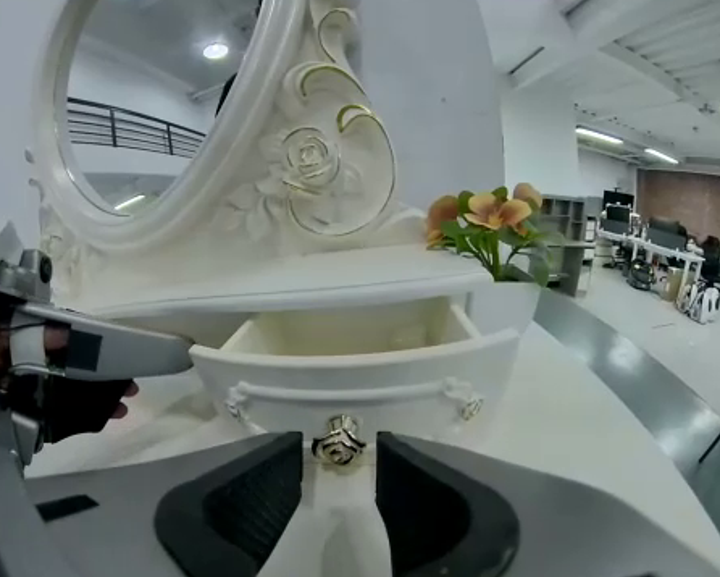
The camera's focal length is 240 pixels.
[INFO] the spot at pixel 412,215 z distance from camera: 25.0cm
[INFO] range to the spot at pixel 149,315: 16.9cm
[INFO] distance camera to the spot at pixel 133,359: 9.5cm
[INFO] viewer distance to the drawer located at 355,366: 10.1cm
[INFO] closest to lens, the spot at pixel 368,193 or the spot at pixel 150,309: the spot at pixel 150,309
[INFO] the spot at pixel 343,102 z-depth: 21.6cm
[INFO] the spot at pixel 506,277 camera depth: 20.0cm
